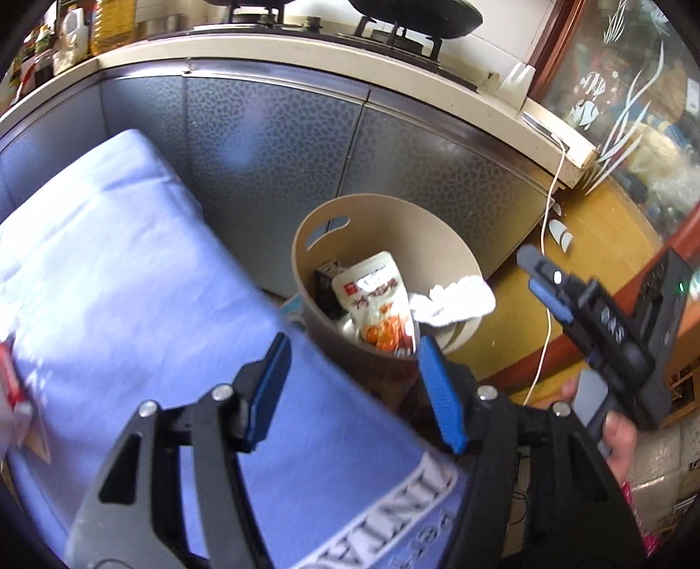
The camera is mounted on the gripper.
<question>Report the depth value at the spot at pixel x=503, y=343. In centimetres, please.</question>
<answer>45.4</answer>
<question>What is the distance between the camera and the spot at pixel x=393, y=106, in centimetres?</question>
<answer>34.8</answer>
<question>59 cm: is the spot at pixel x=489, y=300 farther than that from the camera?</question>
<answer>No.</answer>
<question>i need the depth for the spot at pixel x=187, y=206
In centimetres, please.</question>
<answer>19.5</answer>
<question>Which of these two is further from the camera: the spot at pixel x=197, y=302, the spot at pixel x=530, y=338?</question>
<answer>spot at pixel x=530, y=338</answer>
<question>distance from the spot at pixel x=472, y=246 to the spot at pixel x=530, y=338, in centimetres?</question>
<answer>21.5</answer>
